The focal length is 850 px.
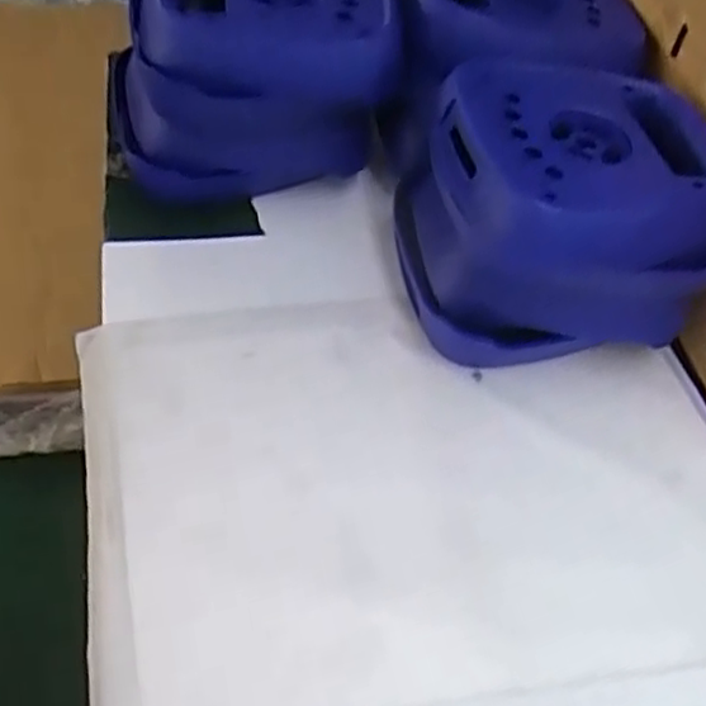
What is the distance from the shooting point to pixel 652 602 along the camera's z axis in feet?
1.54

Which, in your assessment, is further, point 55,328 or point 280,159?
point 55,328

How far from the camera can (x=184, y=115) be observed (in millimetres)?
575

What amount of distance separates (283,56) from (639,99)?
9.43 inches

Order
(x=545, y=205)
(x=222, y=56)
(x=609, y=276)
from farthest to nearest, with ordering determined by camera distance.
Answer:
(x=222, y=56)
(x=609, y=276)
(x=545, y=205)

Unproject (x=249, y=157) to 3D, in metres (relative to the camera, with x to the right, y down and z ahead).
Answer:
(-0.074, -0.139, 0.601)

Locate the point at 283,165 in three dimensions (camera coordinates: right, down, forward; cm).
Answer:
(-5.1, -13.8, 61.8)

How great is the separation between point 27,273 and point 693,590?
4.222ft

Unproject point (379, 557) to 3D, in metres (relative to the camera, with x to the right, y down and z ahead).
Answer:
(0.014, 0.111, 0.466)

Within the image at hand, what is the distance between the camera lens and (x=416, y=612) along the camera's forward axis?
44.6 cm

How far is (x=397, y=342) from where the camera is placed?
57.1cm

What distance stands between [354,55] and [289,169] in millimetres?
97

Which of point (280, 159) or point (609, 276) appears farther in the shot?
point (280, 159)

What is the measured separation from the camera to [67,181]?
1.49 meters

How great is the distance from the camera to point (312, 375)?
54.2 cm

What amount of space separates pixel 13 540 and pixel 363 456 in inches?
37.37

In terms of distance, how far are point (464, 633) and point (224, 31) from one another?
0.41m

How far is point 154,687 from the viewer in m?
0.41

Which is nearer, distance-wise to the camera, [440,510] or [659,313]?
[440,510]

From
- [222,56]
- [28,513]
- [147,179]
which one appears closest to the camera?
[222,56]

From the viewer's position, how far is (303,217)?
64.2 centimetres

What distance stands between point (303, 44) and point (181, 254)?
167 mm

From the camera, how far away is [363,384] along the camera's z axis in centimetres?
54.4
